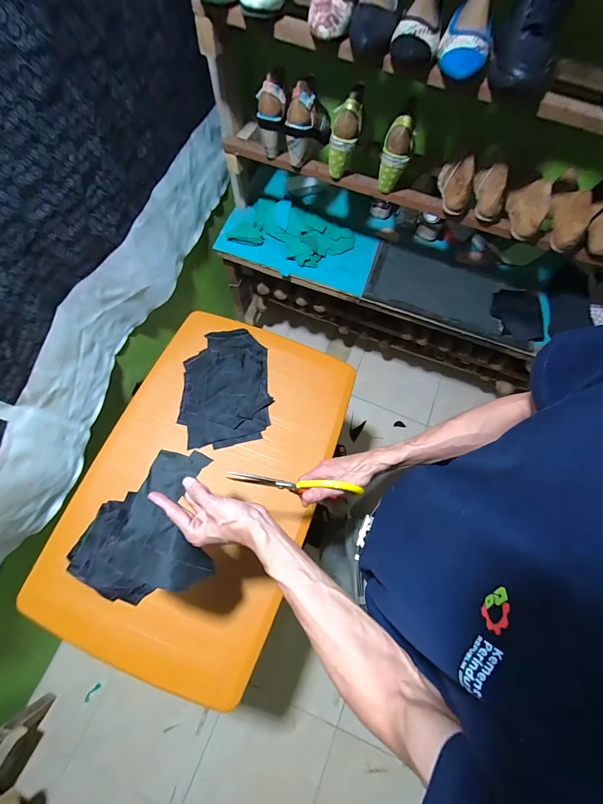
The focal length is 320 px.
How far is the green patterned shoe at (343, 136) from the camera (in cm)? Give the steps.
Edge pixels: (351, 91), (338, 180)
Real size across the line of sight ≈ 20.6 cm
Size in pixels = √((351 - 338)² + (180 - 91)²) = 90 px
Depth = focal length · real size / size in pixels = 320 · 20.6 / 90 = 73.2 cm
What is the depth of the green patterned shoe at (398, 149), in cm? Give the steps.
Edge pixels: (405, 114), (387, 194)
Real size across the line of sight ≈ 19.2 cm
Size in pixels = √((405 - 387)² + (194 - 114)²) = 82 px
Depth = focal length · real size / size in pixels = 320 · 19.2 / 82 = 74.9 cm
